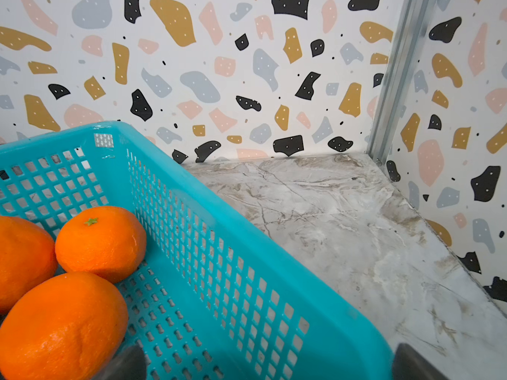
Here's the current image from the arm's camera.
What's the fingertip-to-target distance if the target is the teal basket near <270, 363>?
7.6cm.
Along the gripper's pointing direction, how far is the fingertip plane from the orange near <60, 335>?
4.0cm.
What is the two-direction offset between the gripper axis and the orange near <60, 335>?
12.4cm left, 3.8cm down.
